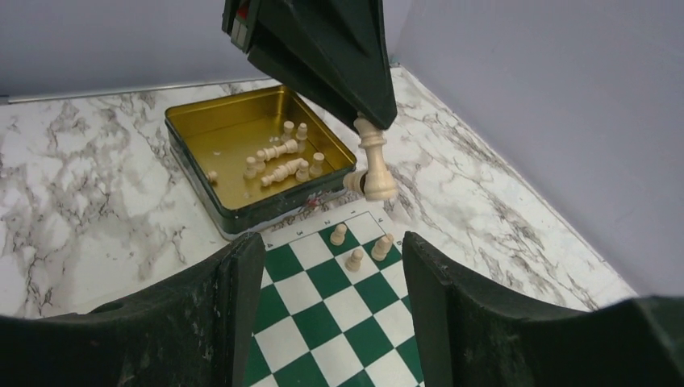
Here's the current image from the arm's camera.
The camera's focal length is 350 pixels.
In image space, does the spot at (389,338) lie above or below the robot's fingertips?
below
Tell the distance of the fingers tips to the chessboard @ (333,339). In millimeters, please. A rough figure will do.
about 213mm
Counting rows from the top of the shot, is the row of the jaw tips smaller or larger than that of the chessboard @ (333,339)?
smaller
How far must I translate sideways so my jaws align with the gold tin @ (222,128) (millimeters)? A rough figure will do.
158mm left
